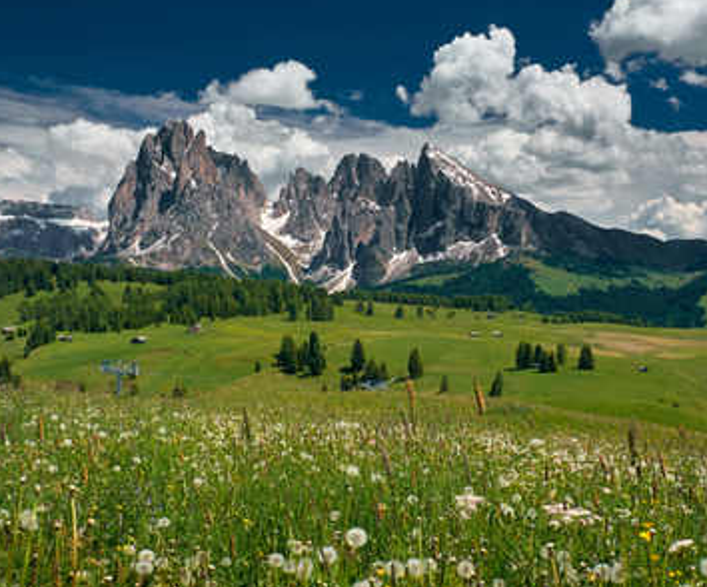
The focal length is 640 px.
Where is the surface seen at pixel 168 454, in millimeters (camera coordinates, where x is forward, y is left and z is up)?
(10341, 3039, -2679)

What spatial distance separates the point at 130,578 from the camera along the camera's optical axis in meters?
4.62

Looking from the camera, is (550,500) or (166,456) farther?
(166,456)

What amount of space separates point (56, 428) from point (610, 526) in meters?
9.79

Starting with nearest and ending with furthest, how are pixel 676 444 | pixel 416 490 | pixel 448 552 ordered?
pixel 448 552, pixel 416 490, pixel 676 444

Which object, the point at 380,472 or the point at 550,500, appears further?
the point at 380,472

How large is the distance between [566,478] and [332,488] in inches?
157

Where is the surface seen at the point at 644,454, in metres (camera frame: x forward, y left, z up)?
(11.03, -4.98, -2.80)

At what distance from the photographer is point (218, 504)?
695 centimetres

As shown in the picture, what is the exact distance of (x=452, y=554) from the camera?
5.22m

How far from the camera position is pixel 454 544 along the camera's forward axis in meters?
5.57

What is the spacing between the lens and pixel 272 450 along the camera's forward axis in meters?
11.0

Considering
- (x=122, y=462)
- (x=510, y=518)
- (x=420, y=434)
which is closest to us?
(x=510, y=518)

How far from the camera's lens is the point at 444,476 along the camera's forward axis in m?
8.98

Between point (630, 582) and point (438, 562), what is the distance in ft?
6.84

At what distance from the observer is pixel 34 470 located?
298 inches

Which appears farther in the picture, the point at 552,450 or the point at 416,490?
the point at 552,450

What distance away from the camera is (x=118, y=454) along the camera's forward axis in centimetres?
1016

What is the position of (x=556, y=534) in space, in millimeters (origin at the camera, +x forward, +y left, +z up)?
(6246, -1982, -2383)

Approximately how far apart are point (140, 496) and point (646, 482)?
6816 mm

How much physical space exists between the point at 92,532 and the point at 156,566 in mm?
2120

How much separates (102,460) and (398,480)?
4417 mm

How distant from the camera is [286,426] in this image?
49.2 feet
